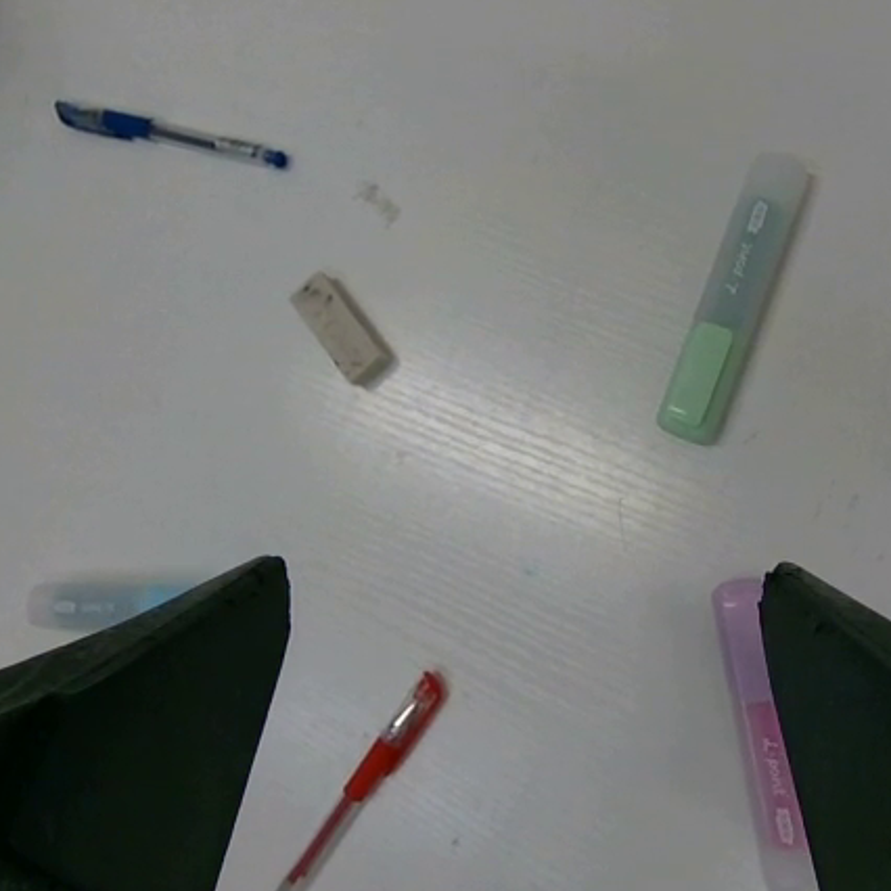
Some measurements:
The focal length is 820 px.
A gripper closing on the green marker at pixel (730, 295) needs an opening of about 2.5 centimetres.
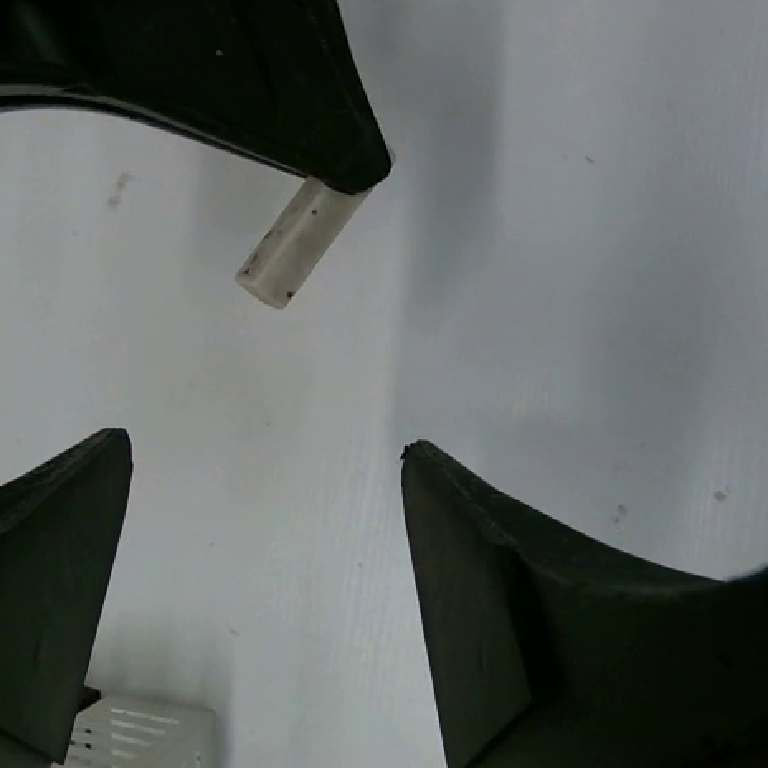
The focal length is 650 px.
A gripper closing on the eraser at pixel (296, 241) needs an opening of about 1.6 centimetres.
